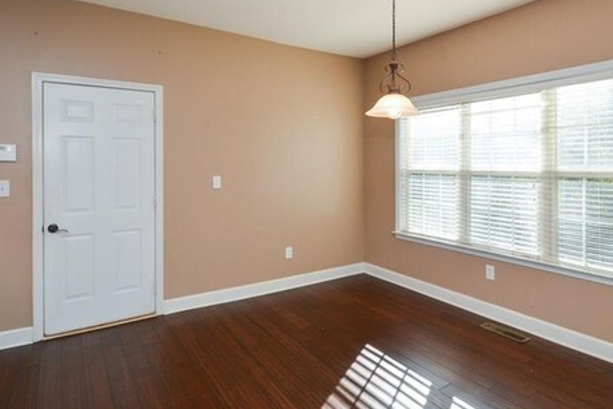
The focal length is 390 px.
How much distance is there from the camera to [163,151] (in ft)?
12.8

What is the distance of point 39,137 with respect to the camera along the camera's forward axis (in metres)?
3.42

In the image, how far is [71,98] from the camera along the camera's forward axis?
351 cm

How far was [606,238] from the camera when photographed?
2.74 metres

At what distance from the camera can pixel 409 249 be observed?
14.9 feet

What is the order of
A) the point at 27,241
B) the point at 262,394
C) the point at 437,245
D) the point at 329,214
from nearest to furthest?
the point at 262,394 < the point at 27,241 < the point at 437,245 < the point at 329,214

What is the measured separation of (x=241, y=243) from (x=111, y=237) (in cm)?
124

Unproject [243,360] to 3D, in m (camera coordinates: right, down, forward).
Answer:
(-0.46, 1.16, 3.06)

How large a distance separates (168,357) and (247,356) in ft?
1.95

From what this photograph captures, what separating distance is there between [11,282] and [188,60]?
8.00 feet

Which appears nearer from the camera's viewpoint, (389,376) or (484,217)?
(389,376)

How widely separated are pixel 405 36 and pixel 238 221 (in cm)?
273

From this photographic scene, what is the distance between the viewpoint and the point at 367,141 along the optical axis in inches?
203

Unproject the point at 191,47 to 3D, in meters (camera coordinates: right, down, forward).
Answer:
(-1.14, -1.58, 3.96)

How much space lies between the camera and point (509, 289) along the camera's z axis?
3.45m

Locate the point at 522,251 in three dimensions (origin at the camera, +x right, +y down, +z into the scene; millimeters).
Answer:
(1933, 421, 3328)

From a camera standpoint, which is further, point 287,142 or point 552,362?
point 287,142

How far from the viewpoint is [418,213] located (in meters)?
4.44

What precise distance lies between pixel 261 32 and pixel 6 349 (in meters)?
3.59

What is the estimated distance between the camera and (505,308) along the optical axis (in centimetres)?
348

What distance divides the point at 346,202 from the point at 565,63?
9.63ft

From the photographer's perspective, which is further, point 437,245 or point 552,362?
point 437,245

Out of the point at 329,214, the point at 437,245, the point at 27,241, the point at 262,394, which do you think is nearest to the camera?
the point at 262,394
